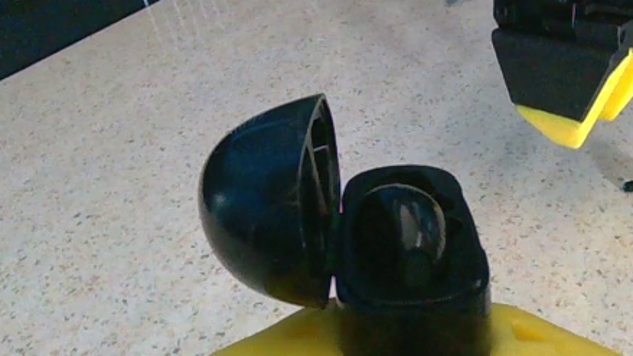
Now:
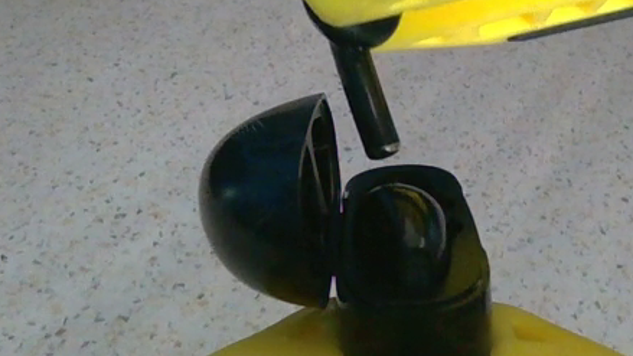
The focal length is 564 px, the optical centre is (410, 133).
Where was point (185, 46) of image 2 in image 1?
[233, 107]
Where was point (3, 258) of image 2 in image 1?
[124, 301]
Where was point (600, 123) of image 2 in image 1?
hidden
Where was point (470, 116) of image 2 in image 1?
[481, 126]
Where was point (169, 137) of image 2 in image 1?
hidden
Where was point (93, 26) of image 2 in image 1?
[156, 103]
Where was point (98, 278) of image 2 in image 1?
[197, 307]
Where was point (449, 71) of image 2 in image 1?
[459, 89]
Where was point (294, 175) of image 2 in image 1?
on the gripper
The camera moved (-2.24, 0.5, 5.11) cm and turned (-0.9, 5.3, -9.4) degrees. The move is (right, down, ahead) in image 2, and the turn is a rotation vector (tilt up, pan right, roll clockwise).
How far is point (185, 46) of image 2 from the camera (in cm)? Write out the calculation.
In image 1: (233, 107)
Lens distortion: small
Corrected for the turn = (233, 107) rotated by (0.9, -5.3, 9.4) degrees = (181, 63)
Shift in y = 63 − 46 = 17 px
Pixels from centre = 63 − 133 = -70 px
Depth = (focal length × move down − pixels from centre × move ahead) / shift = (564 × 0.5 − (-70) × 5.11) / 17 = (282 − (-357.7)) / 17 = 639.7 / 17 = 37.6 cm
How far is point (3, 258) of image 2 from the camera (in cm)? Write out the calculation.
In image 1: (124, 301)
Lens distortion: too large to triangulate
Depth by eye ≈ 22.5 cm
